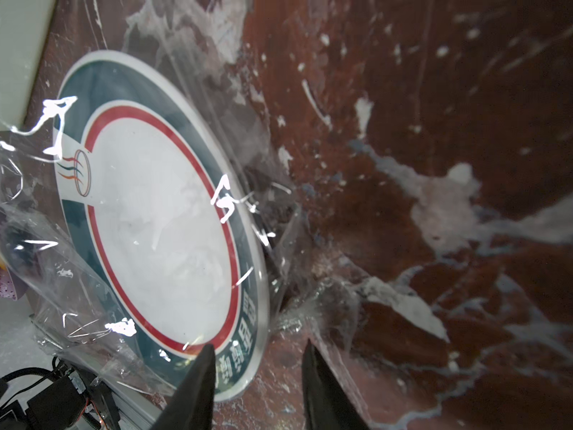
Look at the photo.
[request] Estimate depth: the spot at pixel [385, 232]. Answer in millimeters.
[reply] 82
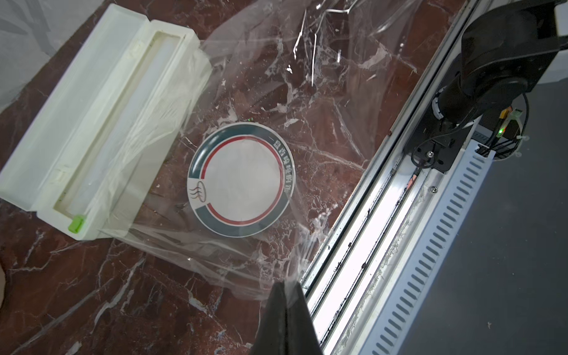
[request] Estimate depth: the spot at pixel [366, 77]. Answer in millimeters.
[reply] 377
